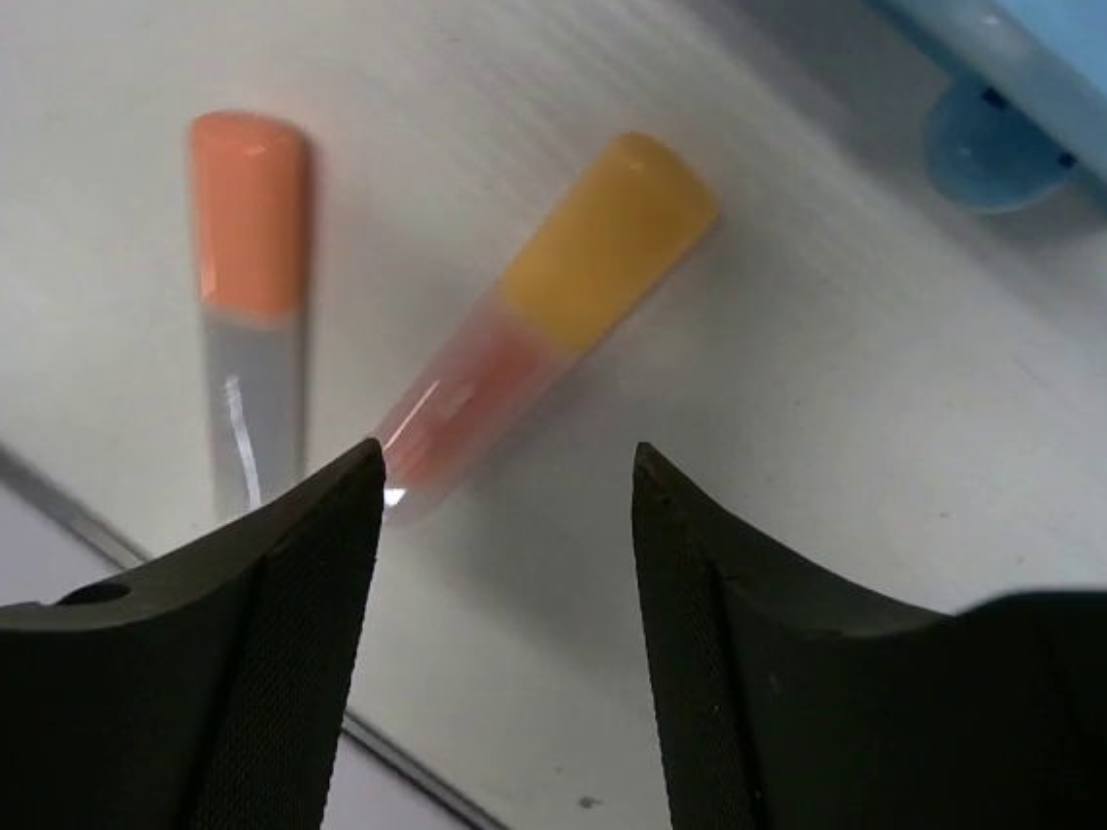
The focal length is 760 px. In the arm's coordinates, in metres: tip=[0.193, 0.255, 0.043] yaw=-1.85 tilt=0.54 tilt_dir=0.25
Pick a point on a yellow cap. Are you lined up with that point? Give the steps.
Yellow cap: at (557, 297)
Spot straight below the gripper: (541, 406)
Gap right in the picture ≈ 0.007 m
Gap up in the picture ≈ 0.030 m
Picture right, in the arm's axes = (cos(yaw), sin(yaw)) = (cos(-1.85), sin(-1.85)) = (-0.276, -0.961)
Picture up, in the arm's axes = (-sin(yaw), cos(yaw)) = (0.961, -0.276)
Move = gap right * picture right + gap up * picture up = 0.007 * (-0.276, -0.961) + 0.030 * (0.961, -0.276) = (0.027, -0.015) m
Goal = tip + move = (0.193, 0.255) + (0.027, -0.015) = (0.220, 0.240) m
Distance to move = sqrt(0.027^2 + (-0.015)^2) = 0.031 m
Lined up (within 0.02 m)? 0.031 >= 0.02, so no
